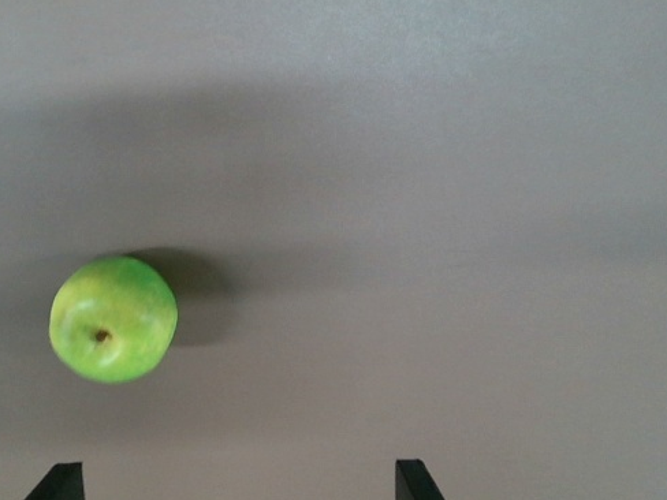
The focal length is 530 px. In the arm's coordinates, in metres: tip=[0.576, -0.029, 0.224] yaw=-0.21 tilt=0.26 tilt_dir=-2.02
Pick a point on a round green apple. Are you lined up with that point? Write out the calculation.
Round green apple: pixel (115, 309)
Where the gripper would land: (276, 246)
Offset right in the image ≈ -0.096 m
Offset up in the image ≈ -0.019 m
Image right, in the arm's axes = (cos(yaw), sin(yaw)) = (cos(-0.21), sin(-0.21)) = (0.978, -0.208)
Image up, in the arm's axes = (-sin(yaw), cos(yaw)) = (0.208, 0.978)
Move = offset right · image right + offset up · image up = -0.096 · (0.978, -0.208) + (-0.019) · (0.208, 0.978) = (-0.098, 0.001) m
Goal = tip + move = (0.576, -0.029) + (-0.098, 0.001) = (0.478, -0.028) m
Length of the move = √((-0.098)² + 0.001²) = 0.098 m
Lined up (within 0.02 m)? 0.098 ≥ 0.02, so no
